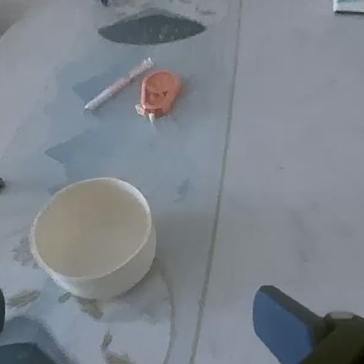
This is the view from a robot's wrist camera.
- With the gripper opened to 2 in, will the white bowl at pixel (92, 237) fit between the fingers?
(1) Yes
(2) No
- (2)
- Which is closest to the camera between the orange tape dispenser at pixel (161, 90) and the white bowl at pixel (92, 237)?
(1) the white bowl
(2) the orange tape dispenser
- (1)
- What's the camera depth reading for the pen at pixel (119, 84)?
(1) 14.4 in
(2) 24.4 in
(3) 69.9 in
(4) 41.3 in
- (2)
